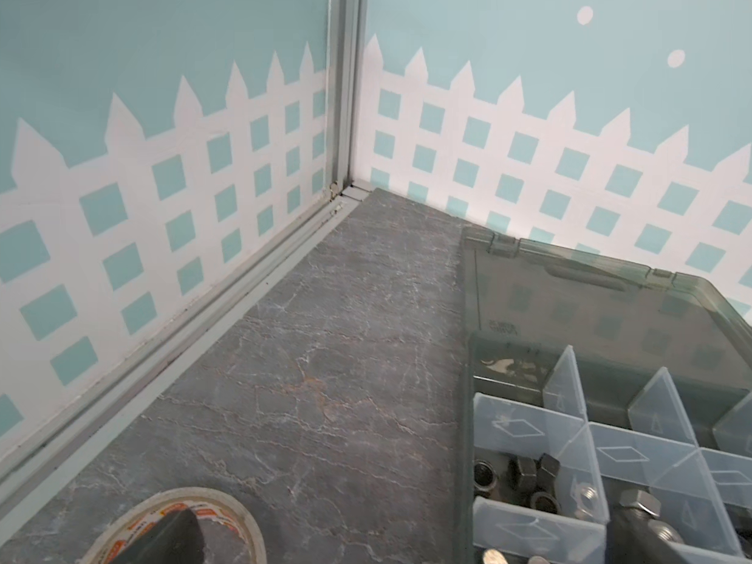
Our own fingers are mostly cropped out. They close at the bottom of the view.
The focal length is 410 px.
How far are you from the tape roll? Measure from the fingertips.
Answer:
17.5 cm in a straight line.
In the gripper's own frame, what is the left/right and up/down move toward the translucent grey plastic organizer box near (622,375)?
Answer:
Move 18.2 cm right and 10.5 cm down.
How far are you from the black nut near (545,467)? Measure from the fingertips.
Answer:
21.2 cm in a straight line.
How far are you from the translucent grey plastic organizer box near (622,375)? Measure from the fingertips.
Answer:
29.1 cm in a straight line.
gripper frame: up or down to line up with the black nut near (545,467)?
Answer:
It's down in the gripper's frame.
